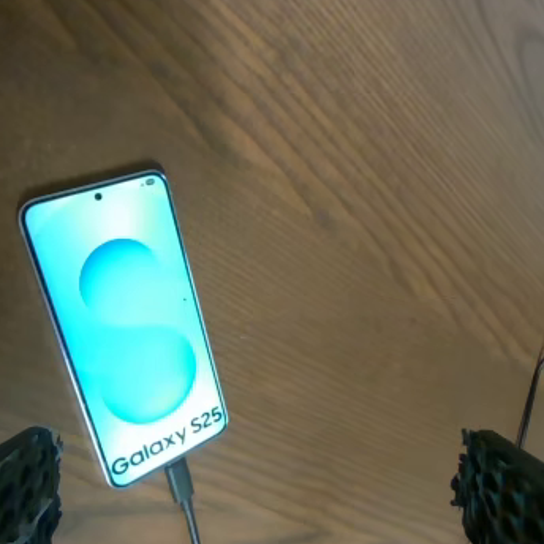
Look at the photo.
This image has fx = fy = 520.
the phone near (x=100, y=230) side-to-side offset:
2.7 in to the left.
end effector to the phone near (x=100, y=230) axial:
5.7 in.
